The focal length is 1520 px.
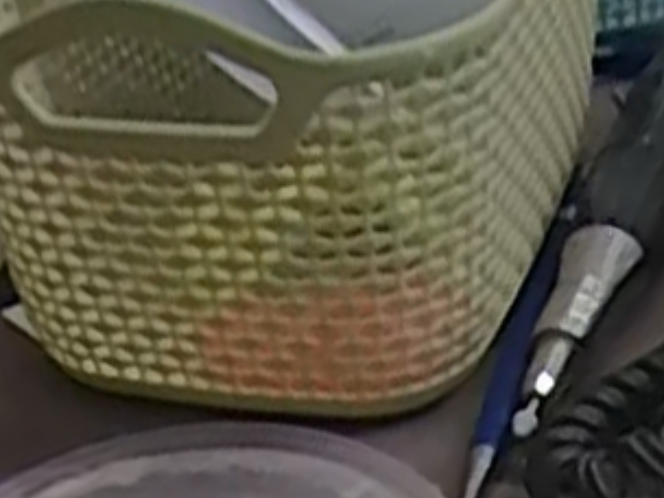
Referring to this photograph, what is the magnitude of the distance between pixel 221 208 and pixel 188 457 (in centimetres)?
5.4

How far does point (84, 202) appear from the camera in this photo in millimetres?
293

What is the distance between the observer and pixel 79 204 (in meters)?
0.294

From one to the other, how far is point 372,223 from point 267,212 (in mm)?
20

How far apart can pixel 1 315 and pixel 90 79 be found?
0.196 ft

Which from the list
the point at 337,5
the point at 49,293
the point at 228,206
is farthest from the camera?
the point at 337,5

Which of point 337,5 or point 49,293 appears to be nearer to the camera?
point 49,293

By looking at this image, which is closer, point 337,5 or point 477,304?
point 477,304

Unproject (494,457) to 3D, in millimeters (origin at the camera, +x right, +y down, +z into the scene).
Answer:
(31, 40, 287)

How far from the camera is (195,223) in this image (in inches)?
11.32

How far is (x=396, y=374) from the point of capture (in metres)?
0.298

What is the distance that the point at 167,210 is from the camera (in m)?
0.288

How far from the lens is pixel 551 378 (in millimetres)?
297

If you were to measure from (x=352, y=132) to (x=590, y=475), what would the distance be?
0.073 meters

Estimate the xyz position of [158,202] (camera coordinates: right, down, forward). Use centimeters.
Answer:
(-3.2, -0.9, 28.8)

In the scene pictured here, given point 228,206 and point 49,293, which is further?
point 49,293

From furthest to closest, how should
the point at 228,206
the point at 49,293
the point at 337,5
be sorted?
the point at 337,5, the point at 49,293, the point at 228,206

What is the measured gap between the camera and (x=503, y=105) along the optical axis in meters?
0.291

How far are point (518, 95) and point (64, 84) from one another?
11.1 cm

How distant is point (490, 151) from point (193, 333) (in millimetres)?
69

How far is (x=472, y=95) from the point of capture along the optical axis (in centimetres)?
27.6

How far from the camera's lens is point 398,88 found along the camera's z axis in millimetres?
263

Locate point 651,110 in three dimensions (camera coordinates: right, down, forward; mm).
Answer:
(77, -33, 367)
